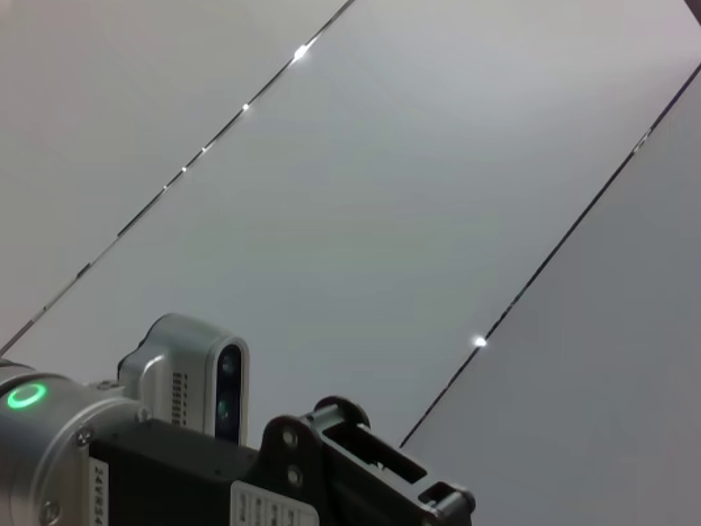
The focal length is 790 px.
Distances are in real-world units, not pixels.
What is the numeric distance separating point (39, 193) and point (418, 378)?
454mm

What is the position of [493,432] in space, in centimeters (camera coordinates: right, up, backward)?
(14.9, -17.7, -83.2)

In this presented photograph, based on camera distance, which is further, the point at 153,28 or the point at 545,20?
the point at 545,20

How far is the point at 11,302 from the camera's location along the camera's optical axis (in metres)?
0.723

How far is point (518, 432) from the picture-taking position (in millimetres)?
807

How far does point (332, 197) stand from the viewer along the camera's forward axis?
0.855m

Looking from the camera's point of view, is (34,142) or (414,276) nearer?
(34,142)

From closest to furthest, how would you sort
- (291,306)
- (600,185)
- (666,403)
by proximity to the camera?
(666,403), (291,306), (600,185)

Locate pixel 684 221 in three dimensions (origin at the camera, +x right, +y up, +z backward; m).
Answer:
(0.365, 0.046, -0.880)

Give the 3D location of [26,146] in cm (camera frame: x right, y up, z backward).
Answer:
(-29.2, 10.5, -71.9)

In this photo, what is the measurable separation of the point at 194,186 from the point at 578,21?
1.703 feet

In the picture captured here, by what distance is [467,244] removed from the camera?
36.67 inches

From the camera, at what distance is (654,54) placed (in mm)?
1031

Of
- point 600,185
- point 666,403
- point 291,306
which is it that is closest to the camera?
point 666,403

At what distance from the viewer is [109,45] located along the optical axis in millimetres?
744

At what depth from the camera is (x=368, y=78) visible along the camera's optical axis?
2.833 feet

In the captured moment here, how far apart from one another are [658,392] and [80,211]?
55.7 cm

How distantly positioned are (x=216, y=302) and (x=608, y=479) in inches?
15.94

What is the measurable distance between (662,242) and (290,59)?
0.448 meters

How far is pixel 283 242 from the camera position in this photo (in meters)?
0.834

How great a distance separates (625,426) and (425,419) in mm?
259

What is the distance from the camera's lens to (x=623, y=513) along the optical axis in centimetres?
65.8

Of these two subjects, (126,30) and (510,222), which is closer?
(126,30)
